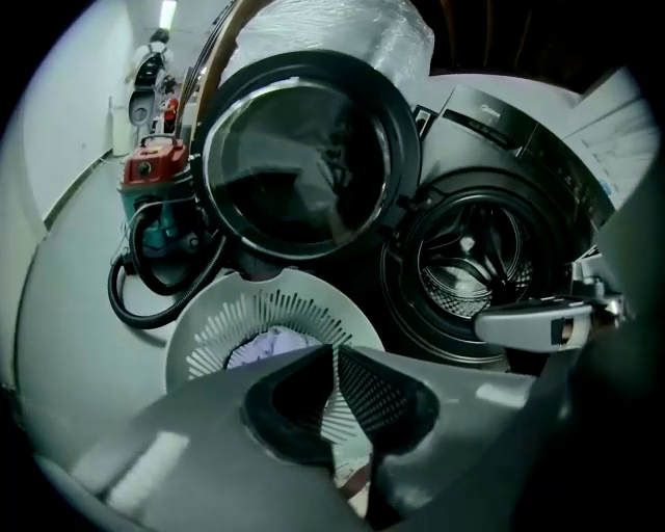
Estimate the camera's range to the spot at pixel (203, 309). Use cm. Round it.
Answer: 22 cm
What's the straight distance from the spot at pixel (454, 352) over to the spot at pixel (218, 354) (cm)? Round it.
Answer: 62 cm
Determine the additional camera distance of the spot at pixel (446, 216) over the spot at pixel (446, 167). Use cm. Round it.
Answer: 5 cm
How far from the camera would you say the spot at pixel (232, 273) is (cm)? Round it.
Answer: 25 cm
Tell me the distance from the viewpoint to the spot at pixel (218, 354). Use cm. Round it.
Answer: 27 cm
